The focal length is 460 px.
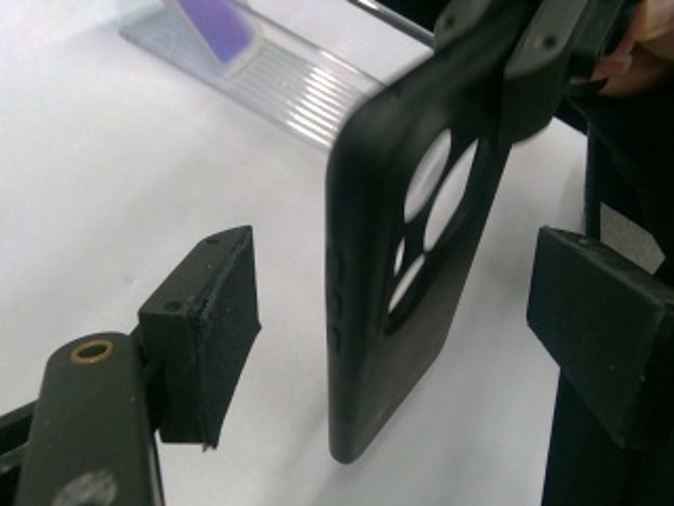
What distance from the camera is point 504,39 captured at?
3.90 inches

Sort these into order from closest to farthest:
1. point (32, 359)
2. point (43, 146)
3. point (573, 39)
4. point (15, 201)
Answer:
1. point (573, 39)
2. point (32, 359)
3. point (15, 201)
4. point (43, 146)

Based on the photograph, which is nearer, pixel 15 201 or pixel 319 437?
pixel 319 437

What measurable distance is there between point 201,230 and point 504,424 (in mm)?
211

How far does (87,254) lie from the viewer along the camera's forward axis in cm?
24.6

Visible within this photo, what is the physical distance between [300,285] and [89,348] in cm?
20.1

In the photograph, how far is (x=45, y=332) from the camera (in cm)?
21.8

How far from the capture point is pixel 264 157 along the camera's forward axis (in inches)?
12.84

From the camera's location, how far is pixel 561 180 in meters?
0.422

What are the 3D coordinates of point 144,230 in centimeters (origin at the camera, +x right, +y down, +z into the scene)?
(-11.0, -1.3, 26.5)

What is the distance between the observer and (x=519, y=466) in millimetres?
250

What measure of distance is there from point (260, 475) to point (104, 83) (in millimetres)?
277

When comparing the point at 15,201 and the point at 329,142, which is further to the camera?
the point at 329,142

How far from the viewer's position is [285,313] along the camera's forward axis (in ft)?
0.855

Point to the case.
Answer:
[407,243]

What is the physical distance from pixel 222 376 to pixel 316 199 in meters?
0.242

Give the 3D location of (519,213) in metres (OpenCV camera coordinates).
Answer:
(0.152, -0.032, 0.376)

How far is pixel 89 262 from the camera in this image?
0.801 ft
